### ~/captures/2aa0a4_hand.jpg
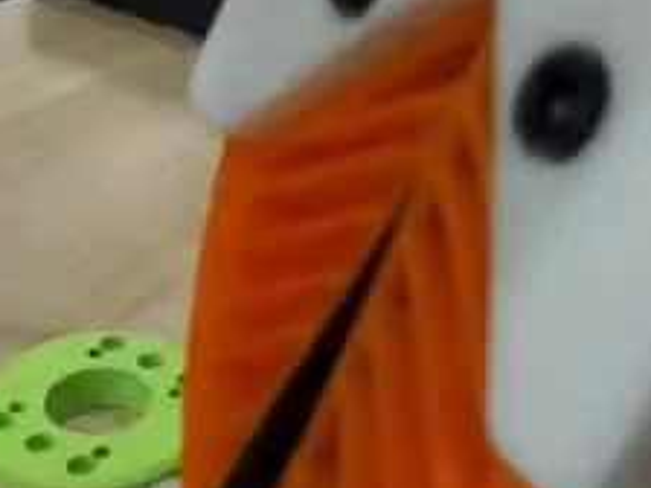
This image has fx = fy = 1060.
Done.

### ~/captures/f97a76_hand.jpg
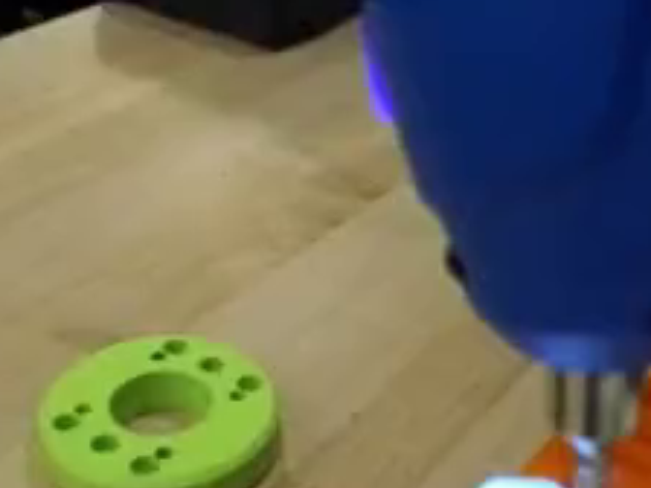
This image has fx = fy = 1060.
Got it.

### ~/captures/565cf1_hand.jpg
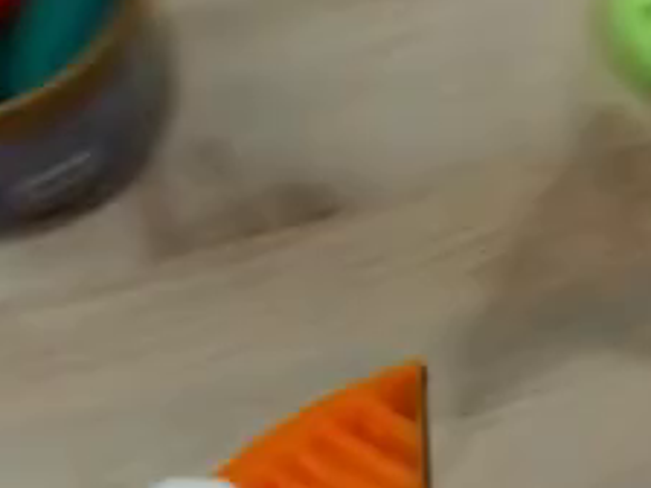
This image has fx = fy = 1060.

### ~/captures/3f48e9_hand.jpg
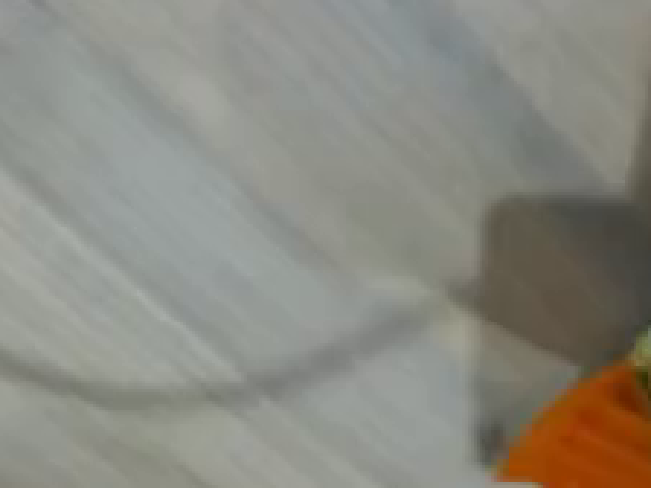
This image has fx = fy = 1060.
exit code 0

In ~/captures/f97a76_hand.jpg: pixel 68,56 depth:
73 centimetres
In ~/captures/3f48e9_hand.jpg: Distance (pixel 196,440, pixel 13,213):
6 centimetres
